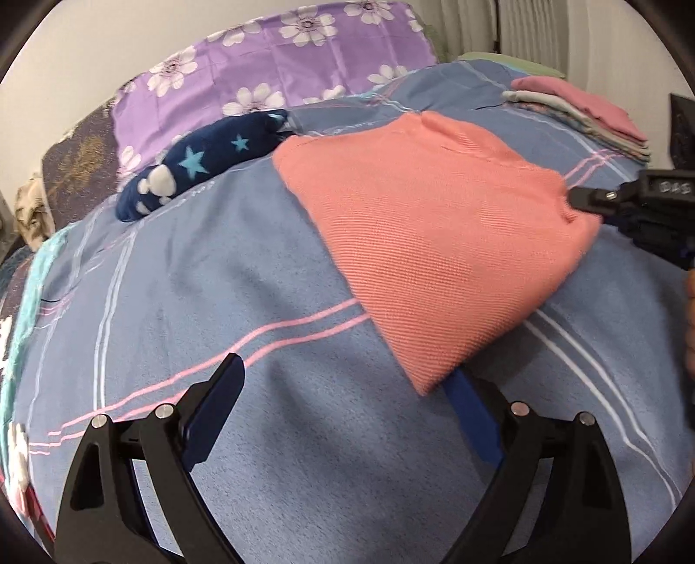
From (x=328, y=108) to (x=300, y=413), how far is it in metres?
0.733

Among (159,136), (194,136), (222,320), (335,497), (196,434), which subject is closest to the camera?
(196,434)

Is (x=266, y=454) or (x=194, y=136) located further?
(x=194, y=136)

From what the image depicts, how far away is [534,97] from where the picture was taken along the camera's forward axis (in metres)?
0.307

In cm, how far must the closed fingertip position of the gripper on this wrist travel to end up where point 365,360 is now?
1.4

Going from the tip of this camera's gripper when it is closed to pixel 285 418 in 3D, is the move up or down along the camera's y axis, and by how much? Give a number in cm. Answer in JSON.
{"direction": "down", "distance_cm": 3.6}

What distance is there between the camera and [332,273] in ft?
0.597

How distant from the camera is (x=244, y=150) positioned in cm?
35.5

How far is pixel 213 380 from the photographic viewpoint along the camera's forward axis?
0.086 m

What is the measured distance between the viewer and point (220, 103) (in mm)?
769

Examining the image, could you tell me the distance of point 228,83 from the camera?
74.8cm

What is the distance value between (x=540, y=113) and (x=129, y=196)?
30.92 inches

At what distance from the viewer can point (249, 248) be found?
21.5 centimetres

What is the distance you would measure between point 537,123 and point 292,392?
436mm

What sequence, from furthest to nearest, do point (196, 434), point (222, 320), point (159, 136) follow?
1. point (159, 136)
2. point (222, 320)
3. point (196, 434)

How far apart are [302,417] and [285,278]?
0.099 metres

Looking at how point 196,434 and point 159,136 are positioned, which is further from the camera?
point 159,136

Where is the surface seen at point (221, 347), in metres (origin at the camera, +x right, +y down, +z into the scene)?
(-0.082, 0.044, 0.158)

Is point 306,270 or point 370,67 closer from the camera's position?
point 306,270

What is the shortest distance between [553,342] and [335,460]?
12.7 cm

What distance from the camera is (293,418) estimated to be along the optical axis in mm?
121

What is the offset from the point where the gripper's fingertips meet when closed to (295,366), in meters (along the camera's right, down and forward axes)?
(-0.028, 0.013, 0.011)

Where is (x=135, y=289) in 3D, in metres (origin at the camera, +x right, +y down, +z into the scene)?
(-0.210, 0.008, 0.204)

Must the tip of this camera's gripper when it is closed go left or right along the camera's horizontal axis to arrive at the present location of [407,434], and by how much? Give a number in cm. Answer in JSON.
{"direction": "right", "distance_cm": 2.8}

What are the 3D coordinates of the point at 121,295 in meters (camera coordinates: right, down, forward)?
(-0.229, 0.015, 0.199)

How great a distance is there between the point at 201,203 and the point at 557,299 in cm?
36.5

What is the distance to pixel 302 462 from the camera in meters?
0.104
